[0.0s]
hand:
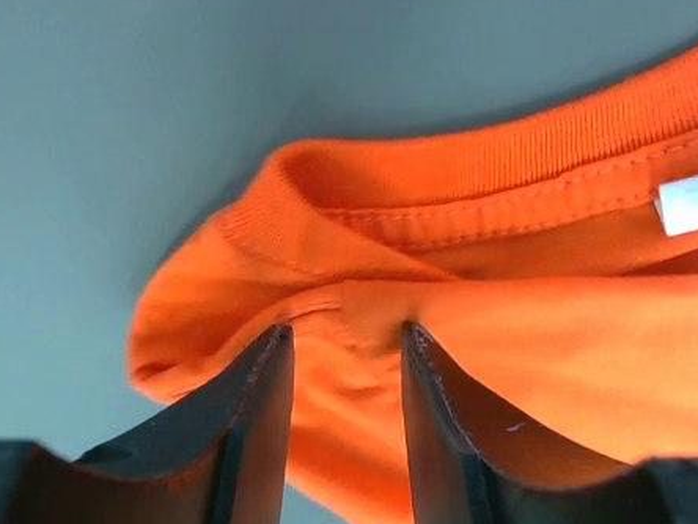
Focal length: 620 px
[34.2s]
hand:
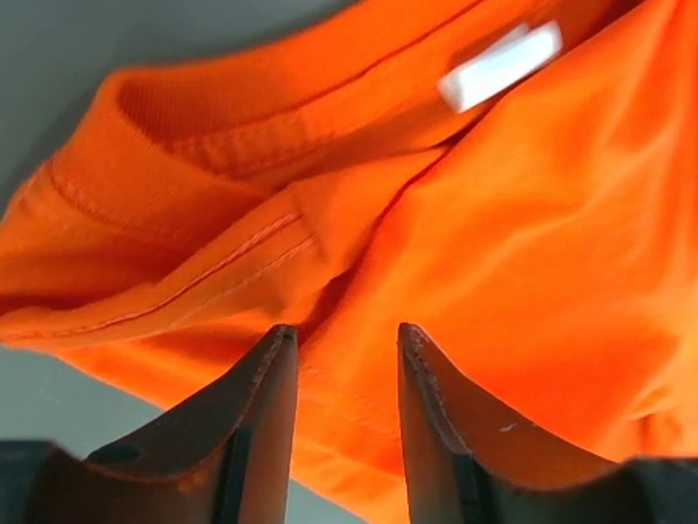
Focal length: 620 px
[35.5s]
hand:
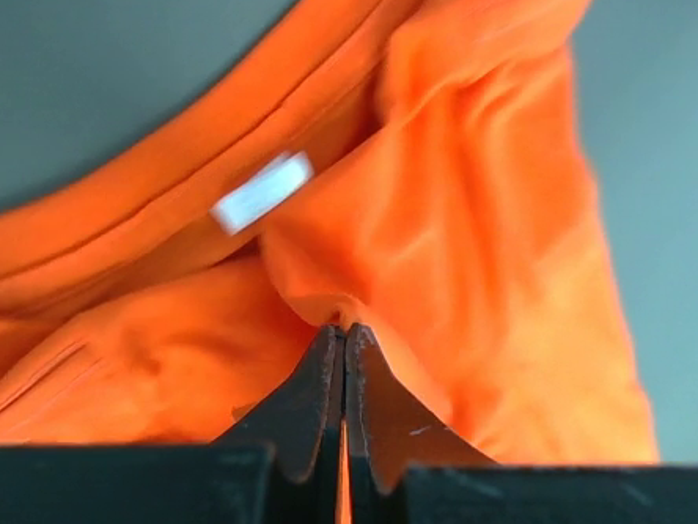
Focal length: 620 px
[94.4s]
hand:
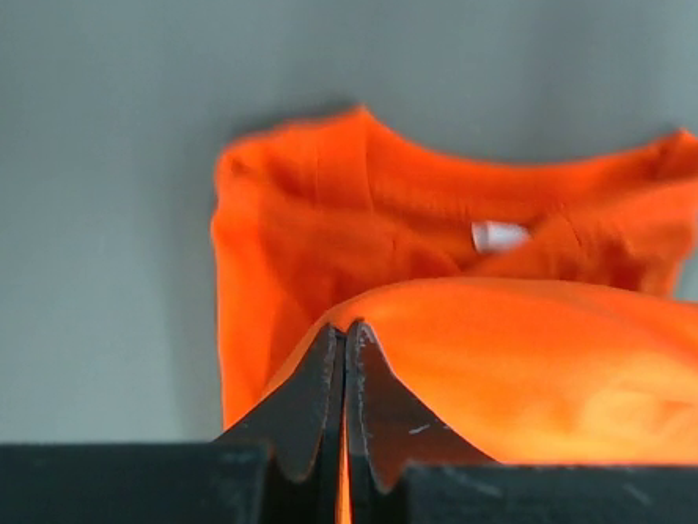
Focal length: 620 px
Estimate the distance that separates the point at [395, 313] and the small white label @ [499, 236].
11.5 cm.
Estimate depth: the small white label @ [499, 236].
25.9 cm.
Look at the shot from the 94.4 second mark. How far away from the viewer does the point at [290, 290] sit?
22.1 cm.
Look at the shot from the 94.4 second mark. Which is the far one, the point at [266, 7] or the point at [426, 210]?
The point at [426, 210].
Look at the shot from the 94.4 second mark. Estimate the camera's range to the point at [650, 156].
29.3 cm.
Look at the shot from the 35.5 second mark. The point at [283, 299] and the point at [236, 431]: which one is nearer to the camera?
The point at [236, 431].
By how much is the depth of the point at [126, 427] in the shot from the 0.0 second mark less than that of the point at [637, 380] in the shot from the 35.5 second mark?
17.1 cm.
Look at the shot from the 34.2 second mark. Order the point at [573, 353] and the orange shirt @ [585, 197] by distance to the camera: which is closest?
The orange shirt @ [585, 197].
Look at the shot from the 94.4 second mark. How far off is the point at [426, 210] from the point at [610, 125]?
10.4 cm.
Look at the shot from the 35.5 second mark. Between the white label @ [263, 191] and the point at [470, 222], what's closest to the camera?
The white label @ [263, 191].
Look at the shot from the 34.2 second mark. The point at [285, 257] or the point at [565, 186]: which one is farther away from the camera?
The point at [565, 186].
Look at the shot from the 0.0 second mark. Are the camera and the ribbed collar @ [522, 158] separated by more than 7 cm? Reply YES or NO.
YES.
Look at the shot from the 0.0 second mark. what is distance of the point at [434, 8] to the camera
12.8 cm.
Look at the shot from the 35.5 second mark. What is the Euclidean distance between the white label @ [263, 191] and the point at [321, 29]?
4.6 cm.
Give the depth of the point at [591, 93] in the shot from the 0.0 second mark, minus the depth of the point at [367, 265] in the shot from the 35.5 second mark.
-5.2 cm.
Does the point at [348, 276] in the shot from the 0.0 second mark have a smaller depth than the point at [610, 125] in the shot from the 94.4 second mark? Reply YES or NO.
YES.
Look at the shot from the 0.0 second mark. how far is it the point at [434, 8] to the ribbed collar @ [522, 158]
3.8 cm.
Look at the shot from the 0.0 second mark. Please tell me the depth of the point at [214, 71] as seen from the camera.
13.6 cm.
